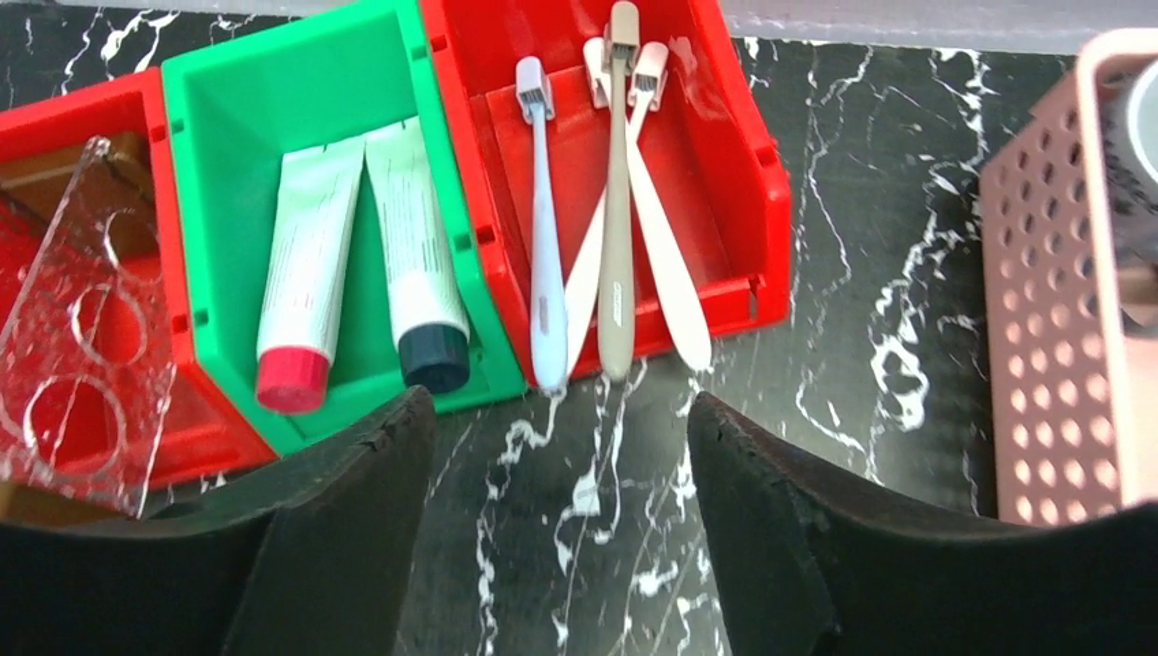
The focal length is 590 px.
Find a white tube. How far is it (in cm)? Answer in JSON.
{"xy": [320, 170], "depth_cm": 31.5}
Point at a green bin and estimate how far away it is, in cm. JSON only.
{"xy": [295, 88], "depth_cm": 28.3}
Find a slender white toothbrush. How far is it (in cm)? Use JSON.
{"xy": [533, 85], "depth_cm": 29.3}
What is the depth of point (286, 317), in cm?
25.1
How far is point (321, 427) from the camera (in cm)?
26.5
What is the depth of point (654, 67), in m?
0.29
